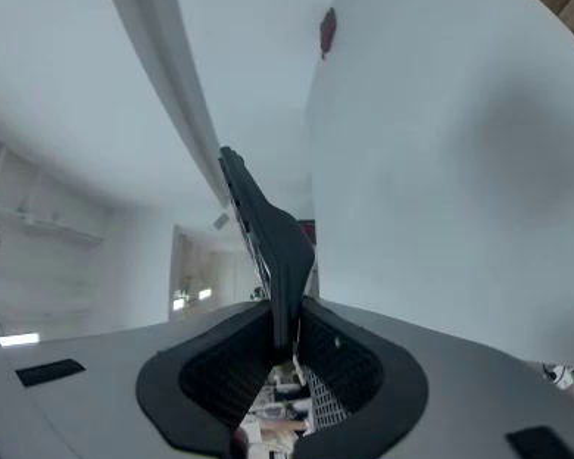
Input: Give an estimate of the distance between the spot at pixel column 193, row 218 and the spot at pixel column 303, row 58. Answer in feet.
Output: 7 ft
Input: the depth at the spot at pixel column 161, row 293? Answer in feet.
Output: 7 ft
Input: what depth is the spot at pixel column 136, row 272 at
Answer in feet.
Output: 7 ft
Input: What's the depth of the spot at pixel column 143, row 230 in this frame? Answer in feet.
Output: 7 ft
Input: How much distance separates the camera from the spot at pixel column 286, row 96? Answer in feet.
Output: 3 ft
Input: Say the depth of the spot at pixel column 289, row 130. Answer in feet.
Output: 4 ft
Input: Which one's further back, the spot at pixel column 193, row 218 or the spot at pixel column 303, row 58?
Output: the spot at pixel column 193, row 218
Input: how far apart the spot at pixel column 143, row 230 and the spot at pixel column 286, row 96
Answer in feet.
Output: 7 ft
